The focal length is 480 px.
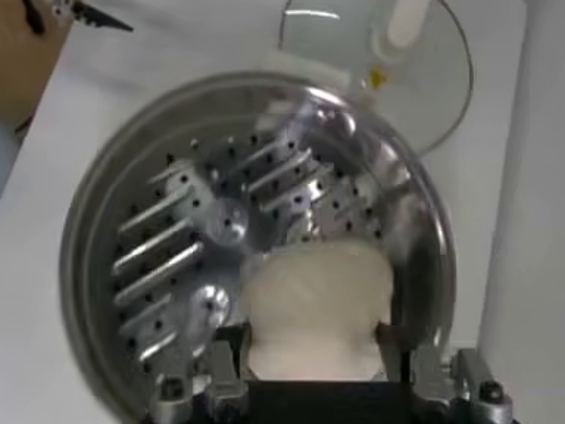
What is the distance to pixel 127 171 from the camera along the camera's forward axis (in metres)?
0.399

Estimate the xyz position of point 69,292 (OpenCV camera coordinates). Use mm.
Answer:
(-143, 54, 325)

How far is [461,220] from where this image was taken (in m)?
0.650

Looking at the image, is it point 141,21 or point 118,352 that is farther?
point 141,21

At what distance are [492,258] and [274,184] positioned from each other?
375 mm

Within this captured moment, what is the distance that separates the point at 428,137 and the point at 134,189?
42.0cm

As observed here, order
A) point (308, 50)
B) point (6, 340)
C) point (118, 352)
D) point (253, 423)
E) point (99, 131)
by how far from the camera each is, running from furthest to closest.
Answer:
point (308, 50), point (99, 131), point (6, 340), point (118, 352), point (253, 423)

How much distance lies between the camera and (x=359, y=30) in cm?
66.8

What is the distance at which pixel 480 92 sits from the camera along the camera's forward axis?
2.295 feet

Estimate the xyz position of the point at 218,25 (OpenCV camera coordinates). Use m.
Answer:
(-0.082, -0.239, 0.624)

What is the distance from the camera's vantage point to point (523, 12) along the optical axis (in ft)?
2.459

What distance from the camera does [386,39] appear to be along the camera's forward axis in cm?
62.1

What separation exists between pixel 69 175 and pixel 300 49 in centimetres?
33.0

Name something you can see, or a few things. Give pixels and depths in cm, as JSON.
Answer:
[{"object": "steamer", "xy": [111, 227], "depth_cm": 39.1}]

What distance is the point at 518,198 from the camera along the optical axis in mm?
653

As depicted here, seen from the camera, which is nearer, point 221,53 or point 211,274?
point 211,274

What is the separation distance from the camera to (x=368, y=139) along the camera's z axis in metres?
0.419

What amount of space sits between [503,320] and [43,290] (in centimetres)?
54.5
